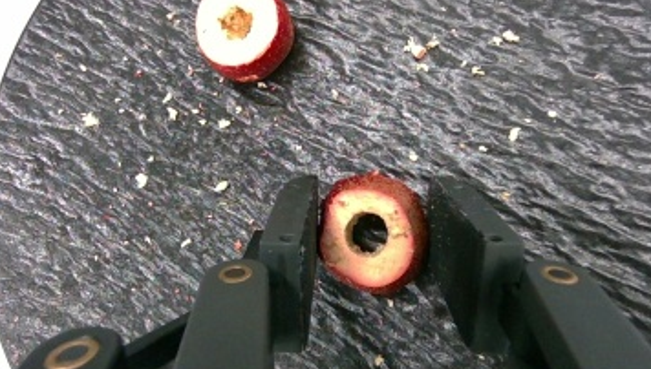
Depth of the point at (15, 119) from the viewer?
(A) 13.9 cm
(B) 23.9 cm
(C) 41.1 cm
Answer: (A)
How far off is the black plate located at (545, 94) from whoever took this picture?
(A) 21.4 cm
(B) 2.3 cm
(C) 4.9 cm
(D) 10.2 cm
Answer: (D)
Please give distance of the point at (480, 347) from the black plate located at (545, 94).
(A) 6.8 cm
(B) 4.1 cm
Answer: (A)
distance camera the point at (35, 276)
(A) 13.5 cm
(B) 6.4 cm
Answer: (A)
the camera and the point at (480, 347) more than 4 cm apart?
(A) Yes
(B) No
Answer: (A)
